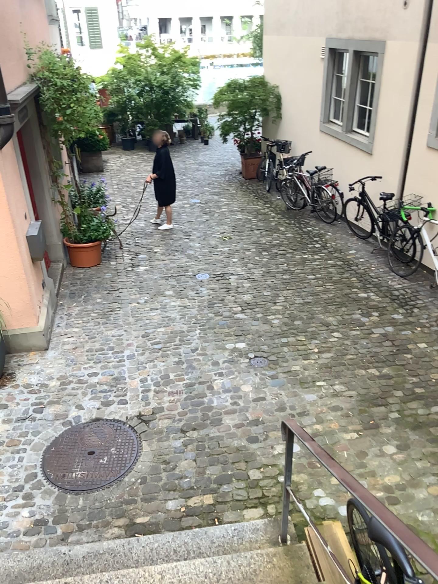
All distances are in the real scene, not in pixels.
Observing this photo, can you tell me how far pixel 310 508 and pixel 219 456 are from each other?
3.49 feet

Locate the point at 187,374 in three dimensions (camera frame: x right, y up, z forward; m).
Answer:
(-0.28, -0.81, 4.44)

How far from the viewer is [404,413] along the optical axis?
3.84 m

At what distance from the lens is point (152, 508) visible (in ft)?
10.3

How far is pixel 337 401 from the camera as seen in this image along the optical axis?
402cm

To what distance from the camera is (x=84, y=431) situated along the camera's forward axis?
12.5 feet

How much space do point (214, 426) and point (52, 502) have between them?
1.27 m

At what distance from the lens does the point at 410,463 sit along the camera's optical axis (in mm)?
3375

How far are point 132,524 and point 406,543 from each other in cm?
221

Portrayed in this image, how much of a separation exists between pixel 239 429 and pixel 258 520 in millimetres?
877

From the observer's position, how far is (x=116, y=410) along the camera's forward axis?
4020mm

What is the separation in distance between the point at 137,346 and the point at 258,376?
4.24ft

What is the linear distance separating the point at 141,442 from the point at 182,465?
41cm

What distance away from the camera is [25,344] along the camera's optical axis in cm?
473

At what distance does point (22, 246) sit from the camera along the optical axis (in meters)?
4.49

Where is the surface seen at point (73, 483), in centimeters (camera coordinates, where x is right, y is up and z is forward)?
(-100, -137, 336)

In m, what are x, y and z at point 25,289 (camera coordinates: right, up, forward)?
(-1.82, -0.04, 4.58)

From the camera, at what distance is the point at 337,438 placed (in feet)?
11.9
